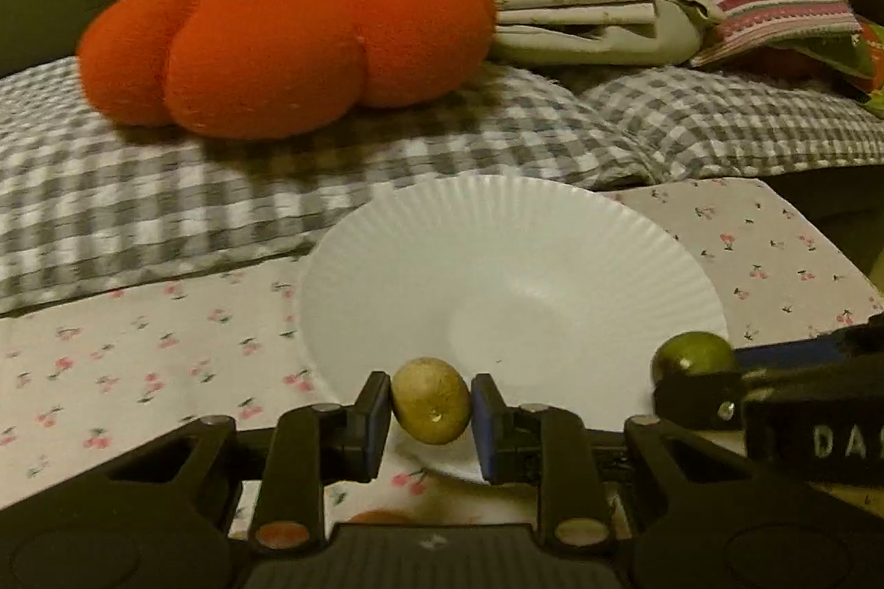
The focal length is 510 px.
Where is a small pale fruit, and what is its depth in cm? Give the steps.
Position in the image: (432, 405)
Opposite edges: (431, 358), (431, 443)
Apparent size = 443 − 358 = 85 px
Actual size ≈ 2.5 cm
Distance from the camera = focal length × actual size ÷ apparent size = 510 × 2.5 ÷ 85 = 15.0 cm
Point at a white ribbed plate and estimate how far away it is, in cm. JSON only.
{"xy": [542, 285], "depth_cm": 29.2}
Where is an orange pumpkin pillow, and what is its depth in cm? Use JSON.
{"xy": [273, 54], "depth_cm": 27.0}
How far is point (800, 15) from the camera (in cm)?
44.1
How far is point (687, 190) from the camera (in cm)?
35.8
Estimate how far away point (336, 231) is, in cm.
27.6
